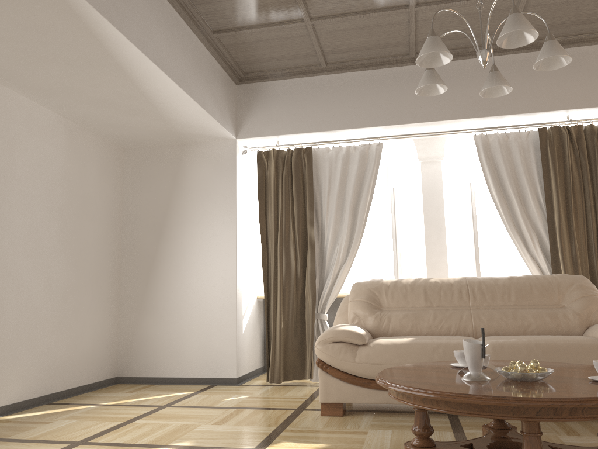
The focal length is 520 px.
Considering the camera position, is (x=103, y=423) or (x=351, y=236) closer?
(x=103, y=423)

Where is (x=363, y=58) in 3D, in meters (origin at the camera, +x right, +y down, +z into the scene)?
(0.59, -1.50, 4.70)

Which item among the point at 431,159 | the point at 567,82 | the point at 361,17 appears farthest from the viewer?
the point at 431,159

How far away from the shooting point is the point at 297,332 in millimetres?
4798

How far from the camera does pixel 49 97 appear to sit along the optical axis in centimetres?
393

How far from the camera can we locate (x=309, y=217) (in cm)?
487

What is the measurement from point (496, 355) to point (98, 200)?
11.9ft

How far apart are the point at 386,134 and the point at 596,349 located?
2.66 m

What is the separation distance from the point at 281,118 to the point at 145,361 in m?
2.63

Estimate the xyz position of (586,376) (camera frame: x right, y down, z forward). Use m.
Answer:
(1.20, 0.64, 2.17)

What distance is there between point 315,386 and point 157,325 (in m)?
1.60

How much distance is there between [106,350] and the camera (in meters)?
4.79

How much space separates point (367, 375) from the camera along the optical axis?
129 inches

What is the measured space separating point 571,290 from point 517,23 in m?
2.27

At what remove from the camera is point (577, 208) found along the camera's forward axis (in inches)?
173

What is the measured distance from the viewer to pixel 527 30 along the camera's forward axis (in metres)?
2.22

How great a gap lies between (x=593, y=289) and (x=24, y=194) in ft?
13.8

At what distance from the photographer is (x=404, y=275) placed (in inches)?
214

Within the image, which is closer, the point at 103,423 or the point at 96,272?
the point at 103,423

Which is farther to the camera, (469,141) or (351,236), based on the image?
(469,141)

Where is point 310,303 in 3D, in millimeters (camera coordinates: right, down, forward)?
(104, 724, 4741)

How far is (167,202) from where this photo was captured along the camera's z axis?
16.7 ft

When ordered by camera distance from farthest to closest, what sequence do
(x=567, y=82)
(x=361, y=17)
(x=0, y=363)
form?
(x=567, y=82), (x=361, y=17), (x=0, y=363)
